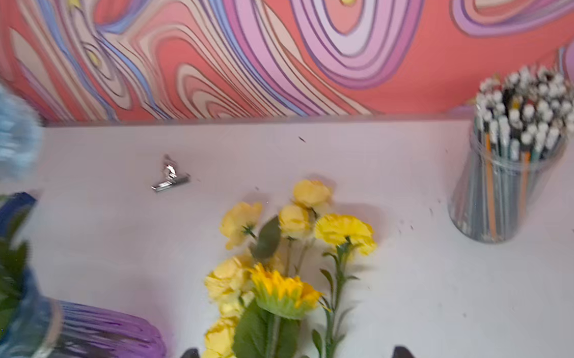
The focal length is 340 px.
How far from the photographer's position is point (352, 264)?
1.452 feet

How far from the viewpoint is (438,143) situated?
52.1 centimetres

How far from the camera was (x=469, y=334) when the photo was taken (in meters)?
0.37

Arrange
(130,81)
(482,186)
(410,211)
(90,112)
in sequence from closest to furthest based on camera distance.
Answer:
1. (482,186)
2. (410,211)
3. (130,81)
4. (90,112)

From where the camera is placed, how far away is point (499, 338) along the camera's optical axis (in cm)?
36.2

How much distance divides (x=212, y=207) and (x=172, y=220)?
0.06 metres

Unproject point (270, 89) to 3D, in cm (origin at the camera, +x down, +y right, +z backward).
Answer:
(-15.2, -2.8, -61.5)

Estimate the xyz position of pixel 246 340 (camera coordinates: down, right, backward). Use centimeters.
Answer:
(15.3, -4.0, -35.2)

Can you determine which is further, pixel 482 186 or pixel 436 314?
pixel 436 314

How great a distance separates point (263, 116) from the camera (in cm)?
66.7

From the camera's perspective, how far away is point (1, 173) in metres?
0.20

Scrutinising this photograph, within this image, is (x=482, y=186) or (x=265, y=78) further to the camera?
(x=265, y=78)

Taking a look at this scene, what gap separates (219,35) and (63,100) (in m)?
0.42

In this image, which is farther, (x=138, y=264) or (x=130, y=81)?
(x=130, y=81)

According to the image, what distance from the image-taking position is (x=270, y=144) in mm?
591

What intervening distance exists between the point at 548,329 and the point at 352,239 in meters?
0.22

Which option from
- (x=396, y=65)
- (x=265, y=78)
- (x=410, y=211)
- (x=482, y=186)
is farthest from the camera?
(x=265, y=78)

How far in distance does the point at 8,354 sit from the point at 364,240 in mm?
349

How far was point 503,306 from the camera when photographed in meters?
0.38

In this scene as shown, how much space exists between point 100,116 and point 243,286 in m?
0.57

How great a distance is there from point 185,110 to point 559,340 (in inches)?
26.42

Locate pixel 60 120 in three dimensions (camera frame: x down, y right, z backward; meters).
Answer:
(-0.127, -0.516, -0.804)

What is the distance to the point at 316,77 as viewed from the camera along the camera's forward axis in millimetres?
573
